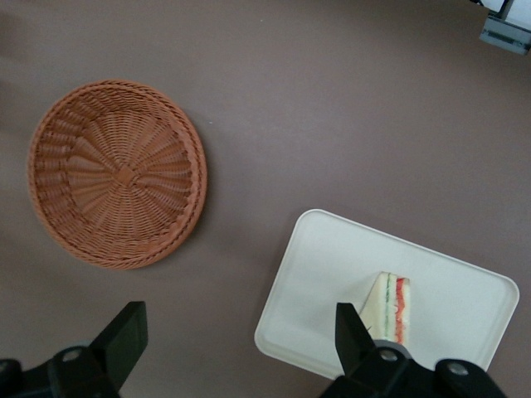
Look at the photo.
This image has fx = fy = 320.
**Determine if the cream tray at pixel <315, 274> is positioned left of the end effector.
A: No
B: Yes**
A

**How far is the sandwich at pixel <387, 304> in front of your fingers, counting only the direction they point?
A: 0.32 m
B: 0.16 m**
A

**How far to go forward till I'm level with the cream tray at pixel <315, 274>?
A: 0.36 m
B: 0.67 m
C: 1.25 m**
A

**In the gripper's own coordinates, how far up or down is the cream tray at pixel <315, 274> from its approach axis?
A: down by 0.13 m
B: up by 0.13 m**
A

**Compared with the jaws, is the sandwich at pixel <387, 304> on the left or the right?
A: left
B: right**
B

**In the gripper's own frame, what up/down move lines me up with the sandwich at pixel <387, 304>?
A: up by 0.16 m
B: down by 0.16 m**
B

